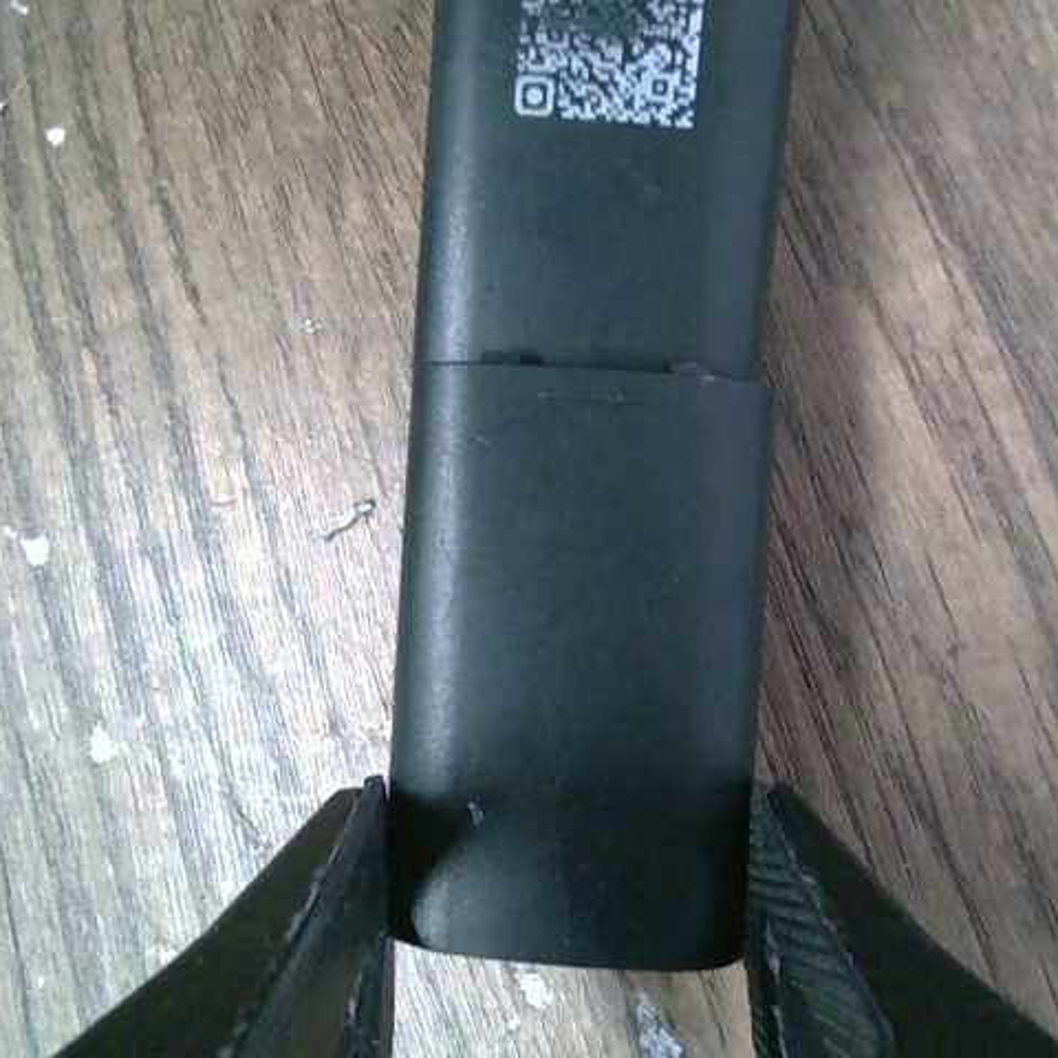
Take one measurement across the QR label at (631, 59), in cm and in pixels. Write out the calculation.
True size ≈ 1.9 cm
Edge pixels: (515, 51), (700, 65)
Apparent size = √((700 − 515)² + (65 − 51)²) = 186 px
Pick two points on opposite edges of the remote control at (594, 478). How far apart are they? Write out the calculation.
True size ≈ 3.7 cm
Edge pixels: (409, 468), (765, 488)
Apparent size = √((765 − 409)² + (488 − 468)²) = 357 px
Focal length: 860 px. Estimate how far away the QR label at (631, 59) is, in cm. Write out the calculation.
Depth = focal length × true size / apparent size = 860 × 1.9 / 186 = 8.8 cm
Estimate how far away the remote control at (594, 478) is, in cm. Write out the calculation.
Depth = focal length × true size / apparent size = 860 × 3.7 / 357 = 8.9 cm
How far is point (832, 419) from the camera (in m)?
0.11
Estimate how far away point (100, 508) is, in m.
0.13
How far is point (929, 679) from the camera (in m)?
0.10
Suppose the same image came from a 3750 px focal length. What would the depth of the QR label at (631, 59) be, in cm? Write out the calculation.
Depth = focal length × true size / apparent size = 3750 × 1.9 / 186 = 38.3 cm
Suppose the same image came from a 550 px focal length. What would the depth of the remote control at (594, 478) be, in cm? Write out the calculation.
Depth = focal length × true size / apparent size = 550 × 3.7 / 357 = 5.7 cm
